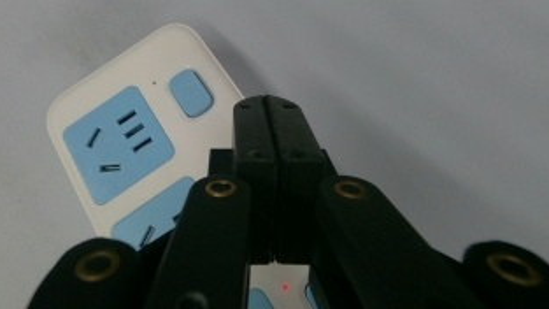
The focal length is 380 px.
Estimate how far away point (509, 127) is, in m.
0.148
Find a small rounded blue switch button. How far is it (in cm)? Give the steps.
Location: (192, 92)
Opposite edges: (177, 102), (205, 84)
Size in the image = √((205 - 177)² + (102 - 84)²) = 33 px
Real size ≈ 1.2 cm
Distance from the camera = focal length × real size / size in the image = 380 × 1.2 / 33 = 13.8 cm
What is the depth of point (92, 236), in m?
0.160
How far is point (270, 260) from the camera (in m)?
0.081
